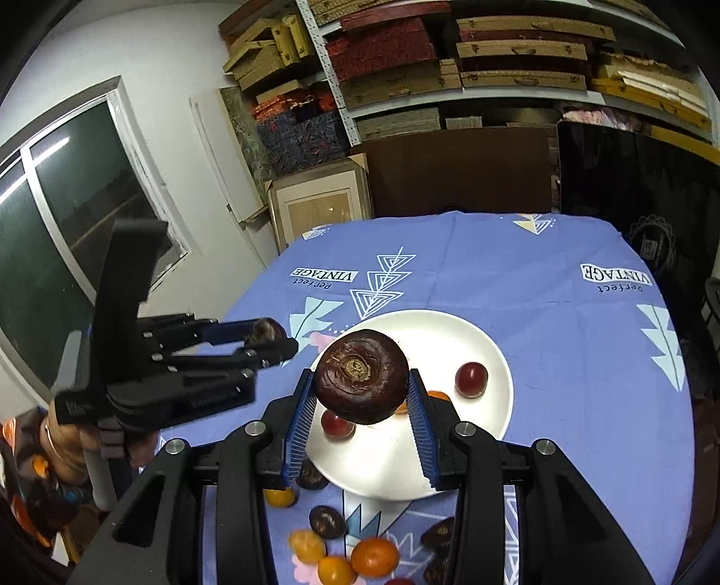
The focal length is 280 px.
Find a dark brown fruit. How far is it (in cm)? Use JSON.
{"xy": [361, 374], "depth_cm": 10.7}
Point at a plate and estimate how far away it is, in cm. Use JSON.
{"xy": [376, 464], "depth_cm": 27.0}
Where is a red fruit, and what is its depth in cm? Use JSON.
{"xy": [471, 378], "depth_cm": 28.1}
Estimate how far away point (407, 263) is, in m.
0.55
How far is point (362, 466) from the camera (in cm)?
27.1
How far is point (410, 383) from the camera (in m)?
0.11
